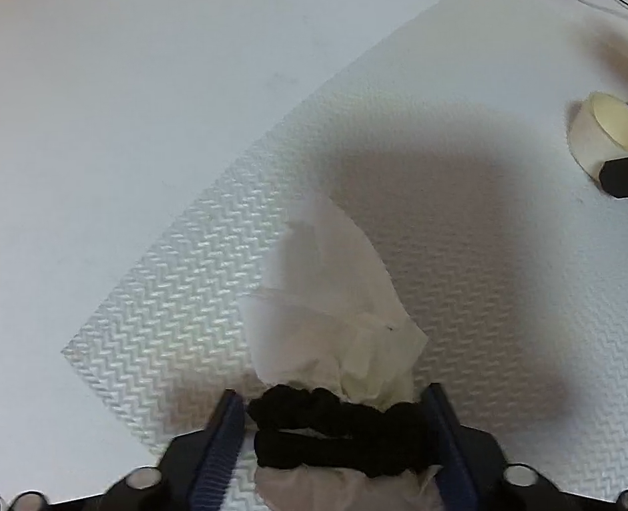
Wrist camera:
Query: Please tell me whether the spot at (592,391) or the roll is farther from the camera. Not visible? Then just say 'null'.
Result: The roll
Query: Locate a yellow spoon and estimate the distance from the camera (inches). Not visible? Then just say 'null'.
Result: null
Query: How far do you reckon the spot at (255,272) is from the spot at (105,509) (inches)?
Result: 3.5 inches
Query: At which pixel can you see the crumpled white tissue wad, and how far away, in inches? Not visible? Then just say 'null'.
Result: (332,310), 3.9 inches
